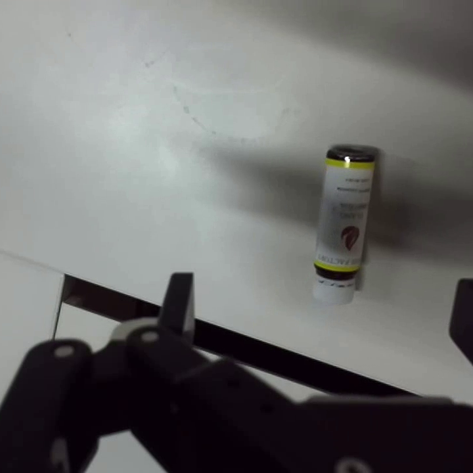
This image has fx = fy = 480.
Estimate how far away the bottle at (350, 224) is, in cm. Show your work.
Actual size ~ 2.5 cm
Edge pixels: (318, 221), (368, 227)
Apparent size = sqrt((368 - 318)**2 + (227 - 221)**2) = 50 px
Depth = focal length * actual size / apparent size = 480 * 2.5 / 50 = 24.0 cm
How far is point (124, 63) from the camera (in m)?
0.254
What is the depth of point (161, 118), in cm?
26.0
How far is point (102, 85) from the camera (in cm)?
25.9
